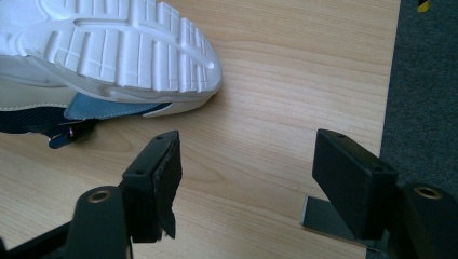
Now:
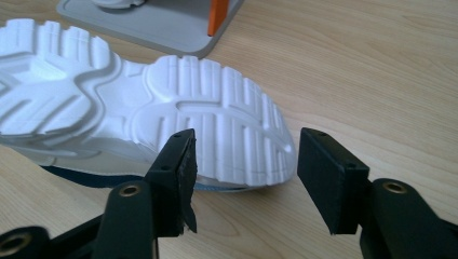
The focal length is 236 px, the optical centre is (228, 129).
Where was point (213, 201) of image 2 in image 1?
[149, 135]
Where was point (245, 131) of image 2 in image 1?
[156, 45]
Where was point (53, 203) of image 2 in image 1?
out of view
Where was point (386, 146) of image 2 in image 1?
[315, 59]
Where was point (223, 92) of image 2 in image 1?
[132, 12]
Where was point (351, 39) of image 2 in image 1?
out of view
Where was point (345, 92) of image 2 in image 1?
[275, 16]
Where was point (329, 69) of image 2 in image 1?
out of view
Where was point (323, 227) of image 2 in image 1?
[258, 141]
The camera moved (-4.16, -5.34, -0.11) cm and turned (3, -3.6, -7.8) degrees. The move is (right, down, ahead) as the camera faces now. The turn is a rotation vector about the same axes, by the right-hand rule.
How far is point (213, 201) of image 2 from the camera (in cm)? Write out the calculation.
Same point in image 1: (149, 135)
Lens distortion: small
Without the rotation = (149, 135) rotated by (-3, 3.6, 7.8) degrees = (164, 138)
Shift in y = 138 − 201 = -63 px
Pixels from centre = 138 − 129 = 9 px
Depth = (focal length × move down − pixels from centre × move ahead) / shift = (236 × (-5.34) − 9 × (-0.11)) / (-63) = (-1260.24 − (-0.99)) / (-63) = -1259.25 / (-63) = 20.0 cm
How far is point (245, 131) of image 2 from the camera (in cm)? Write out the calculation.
Same point in image 1: (156, 45)
Lens distortion: small
Without the rotation = (156, 45) rotated by (-3, 3.6, 7.8) degrees = (184, 52)
Shift in y = 52 − 131 = -79 px
Pixels from centre = 52 − 129 = -77 px
Depth = (focal length × move down − pixels from centre × move ahead) / shift = (236 × (-5.34) − (-77) × (-0.11)) / (-79) = (-1260.24 − 8.47) / (-79) = -1268.71 / (-79) = 16.1 cm
